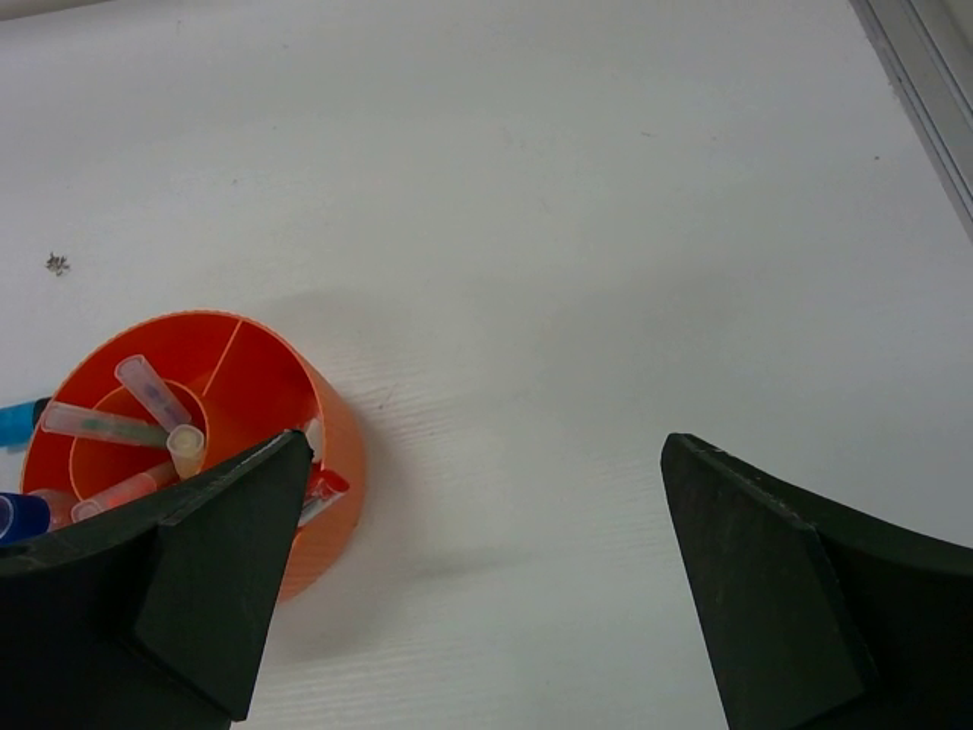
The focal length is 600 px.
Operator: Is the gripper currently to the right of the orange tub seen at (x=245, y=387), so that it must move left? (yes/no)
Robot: Yes
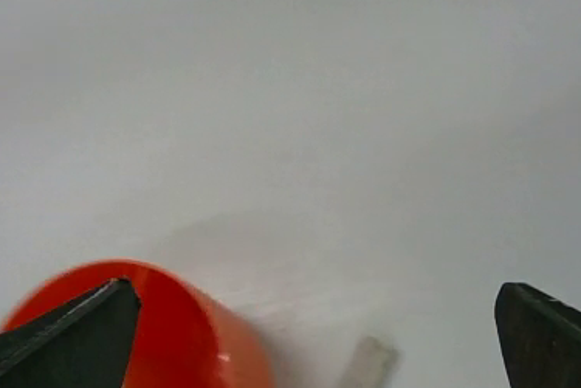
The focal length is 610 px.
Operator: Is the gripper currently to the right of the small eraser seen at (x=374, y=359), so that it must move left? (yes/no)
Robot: No
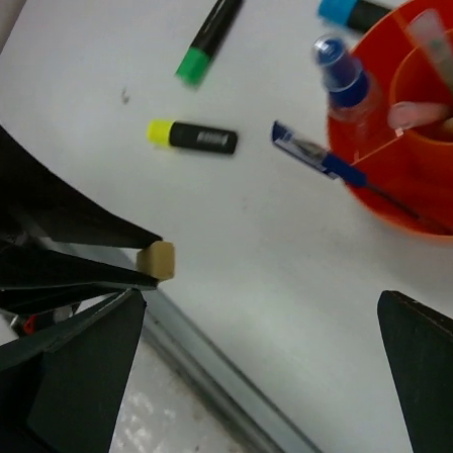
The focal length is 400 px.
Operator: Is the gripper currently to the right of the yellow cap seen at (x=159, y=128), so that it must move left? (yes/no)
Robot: Yes
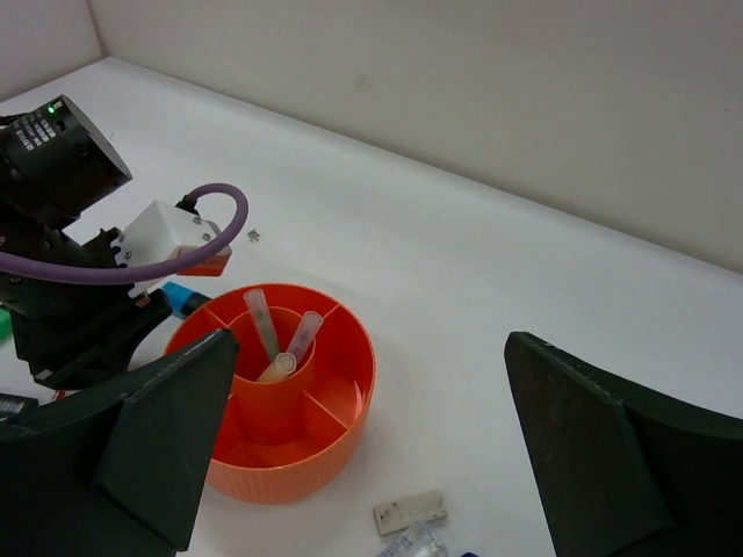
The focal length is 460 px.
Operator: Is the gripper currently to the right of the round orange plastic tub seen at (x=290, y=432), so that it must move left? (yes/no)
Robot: Yes
